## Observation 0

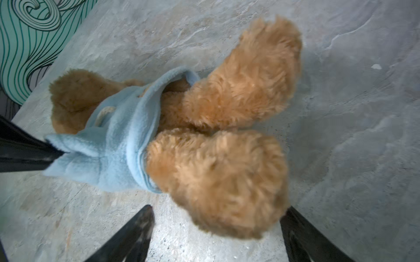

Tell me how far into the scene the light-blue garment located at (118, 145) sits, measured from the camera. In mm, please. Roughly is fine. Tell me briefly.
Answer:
Looks like 117 mm.
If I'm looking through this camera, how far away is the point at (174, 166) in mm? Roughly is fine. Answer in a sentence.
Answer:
It's 91 mm away.
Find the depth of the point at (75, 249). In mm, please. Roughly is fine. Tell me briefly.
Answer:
About 220 mm from the camera.
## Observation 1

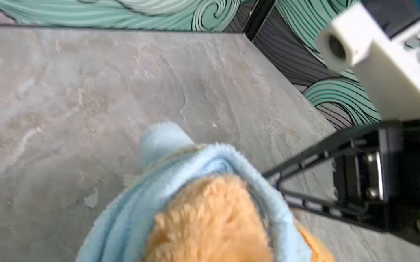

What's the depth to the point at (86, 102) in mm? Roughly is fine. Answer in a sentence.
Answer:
The point at (86, 102) sits about 371 mm away.
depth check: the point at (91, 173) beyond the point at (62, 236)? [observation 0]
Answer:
No
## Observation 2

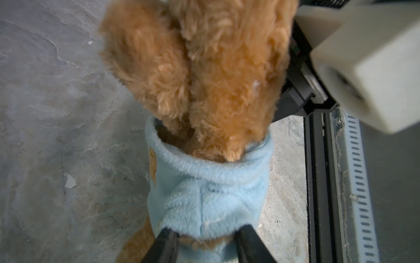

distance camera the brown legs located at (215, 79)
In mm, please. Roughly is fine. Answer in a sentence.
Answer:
The depth is 67 mm.
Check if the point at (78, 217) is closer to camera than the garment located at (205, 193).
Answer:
No
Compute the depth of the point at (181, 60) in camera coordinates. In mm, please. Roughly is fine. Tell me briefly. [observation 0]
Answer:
Roughly 282 mm from the viewpoint.
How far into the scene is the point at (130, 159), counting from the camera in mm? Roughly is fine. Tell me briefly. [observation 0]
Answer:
Around 114 mm.
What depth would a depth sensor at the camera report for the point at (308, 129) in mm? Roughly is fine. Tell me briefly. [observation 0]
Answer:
171 mm from the camera.
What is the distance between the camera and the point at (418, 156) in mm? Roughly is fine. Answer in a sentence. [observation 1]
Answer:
I'd estimate 176 mm.
